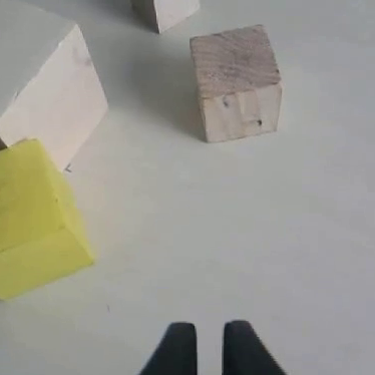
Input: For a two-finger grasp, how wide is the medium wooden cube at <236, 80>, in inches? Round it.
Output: Roughly 2 inches
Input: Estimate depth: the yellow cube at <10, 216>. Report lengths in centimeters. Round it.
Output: Roughly 26 centimeters
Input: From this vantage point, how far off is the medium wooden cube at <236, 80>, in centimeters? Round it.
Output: Roughly 30 centimeters
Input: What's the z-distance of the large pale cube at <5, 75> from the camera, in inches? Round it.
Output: Roughly 11 inches
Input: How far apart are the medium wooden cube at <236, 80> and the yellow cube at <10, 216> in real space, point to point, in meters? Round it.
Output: Roughly 0.15 meters
